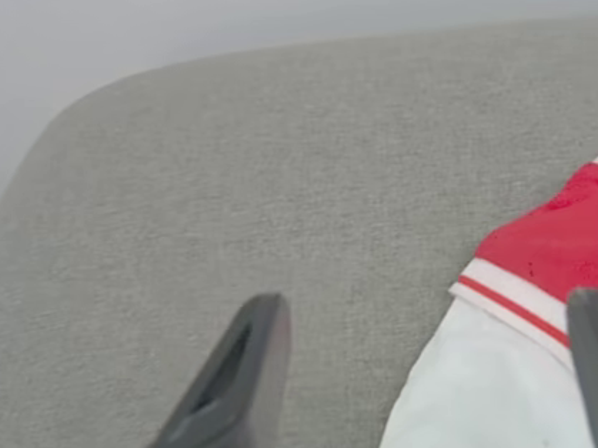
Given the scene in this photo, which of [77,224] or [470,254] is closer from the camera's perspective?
[470,254]

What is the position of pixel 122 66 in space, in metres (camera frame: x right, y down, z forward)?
(-0.150, -0.137, 0.638)

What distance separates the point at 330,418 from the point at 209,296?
0.084 m

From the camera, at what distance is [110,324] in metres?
0.326

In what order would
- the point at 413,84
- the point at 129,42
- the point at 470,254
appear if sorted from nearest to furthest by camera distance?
the point at 470,254 → the point at 413,84 → the point at 129,42

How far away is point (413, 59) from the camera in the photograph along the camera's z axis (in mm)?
384

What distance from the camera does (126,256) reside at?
0.348m

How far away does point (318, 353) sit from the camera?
282 mm

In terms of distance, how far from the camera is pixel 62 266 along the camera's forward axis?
14.14 inches

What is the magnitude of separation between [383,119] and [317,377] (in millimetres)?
145

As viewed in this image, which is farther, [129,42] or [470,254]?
[129,42]

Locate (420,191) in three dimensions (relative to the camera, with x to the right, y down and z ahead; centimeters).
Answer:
(5.5, -1.5, 31.8)

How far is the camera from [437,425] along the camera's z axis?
22.8cm

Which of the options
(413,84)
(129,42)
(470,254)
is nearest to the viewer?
(470,254)

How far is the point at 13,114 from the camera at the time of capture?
703 millimetres

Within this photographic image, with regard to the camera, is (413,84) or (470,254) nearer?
(470,254)

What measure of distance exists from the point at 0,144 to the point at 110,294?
1.521 ft

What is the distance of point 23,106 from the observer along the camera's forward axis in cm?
69.2

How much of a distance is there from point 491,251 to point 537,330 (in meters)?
0.039

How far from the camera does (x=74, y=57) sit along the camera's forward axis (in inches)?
24.99

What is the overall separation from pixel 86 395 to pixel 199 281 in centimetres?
6.4

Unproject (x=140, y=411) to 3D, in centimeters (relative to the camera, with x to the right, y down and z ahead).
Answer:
(-6.1, 7.4, 29.3)

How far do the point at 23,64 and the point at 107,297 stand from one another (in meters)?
0.387
